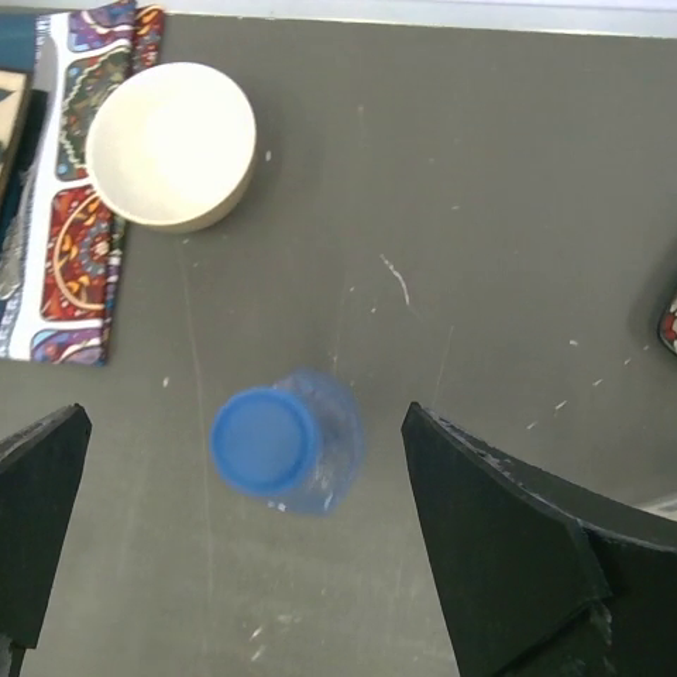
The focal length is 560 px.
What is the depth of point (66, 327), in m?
0.413
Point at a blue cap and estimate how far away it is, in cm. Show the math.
Pixel: (264, 440)
Endpoints: (241, 394), (288, 489)
Span in the image = sqrt((288 - 241)**2 + (489 - 394)**2) = 106 px
Actual span ~ 3.1 cm
Distance from the camera = focal length * actual span / span in the image = 560 * 3.1 / 106 = 16.4 cm
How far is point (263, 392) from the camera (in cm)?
16.5
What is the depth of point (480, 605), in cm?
10.1
